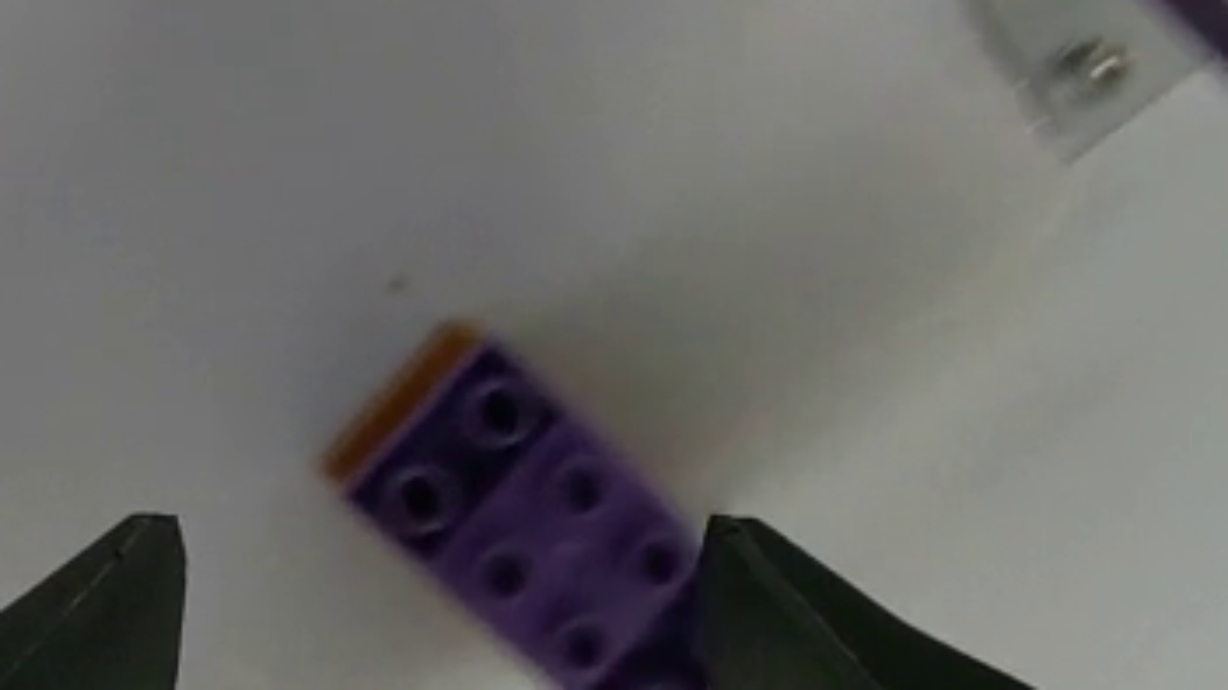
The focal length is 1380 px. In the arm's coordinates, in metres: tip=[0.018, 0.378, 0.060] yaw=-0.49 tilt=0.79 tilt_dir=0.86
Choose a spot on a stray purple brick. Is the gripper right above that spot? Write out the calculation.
Stray purple brick: at (544, 551)
Spot straight below the gripper: (358, 480)
Error right in the picture ≈ 0.026 m
Error up in the picture ≈ -0.011 m
Picture right, in the arm's axes = (cos(yaw), sin(yaw)) = (cos(-0.49), sin(-0.49)) = (0.882, -0.471)
Picture up, in the arm's axes = (-sin(yaw), cos(yaw)) = (0.471, 0.882)
Move = error right × picture right + error up × picture up = 0.026 × (0.882, -0.471) + (-0.011) × (0.471, 0.882) = (0.018, -0.022) m
Target = tip + move = (0.018, 0.378) + (0.018, -0.022) = (0.036, 0.356) m
Length of the move = √(0.018² + (-0.022)²) = 0.028 m
Lined up (within 0.02 m)? 0.028 ≥ 0.02, so no
